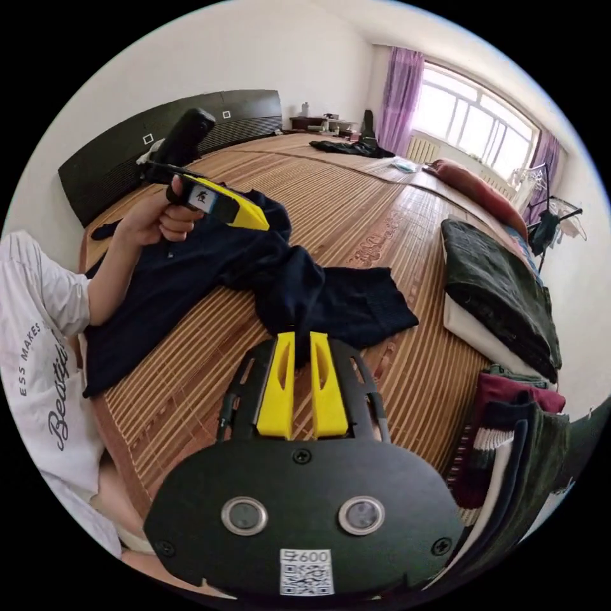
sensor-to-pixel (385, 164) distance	80.4 centimetres
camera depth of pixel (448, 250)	25.8 centimetres
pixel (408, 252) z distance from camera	32.6 centimetres
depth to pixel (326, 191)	51.4 centimetres
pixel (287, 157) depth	73.2 centimetres
